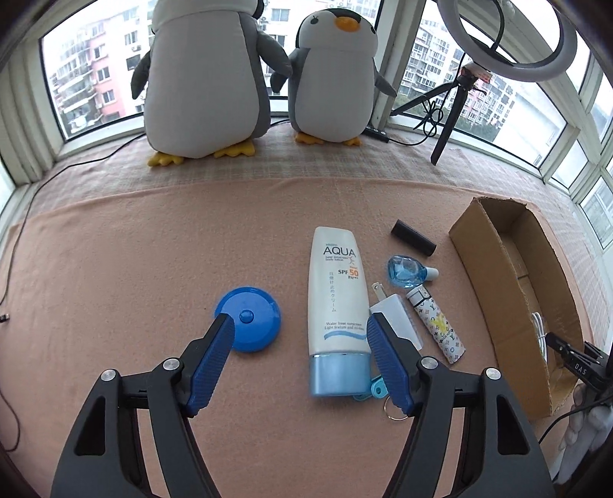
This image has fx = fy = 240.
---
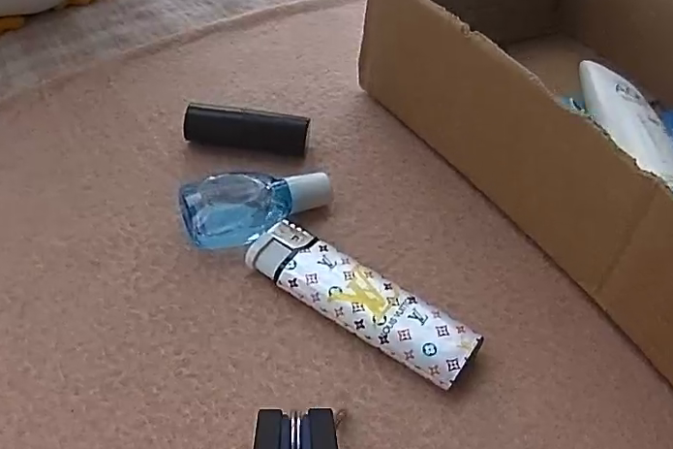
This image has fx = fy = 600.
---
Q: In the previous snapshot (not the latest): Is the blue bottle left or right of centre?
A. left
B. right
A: B
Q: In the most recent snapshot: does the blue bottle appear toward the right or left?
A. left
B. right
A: A
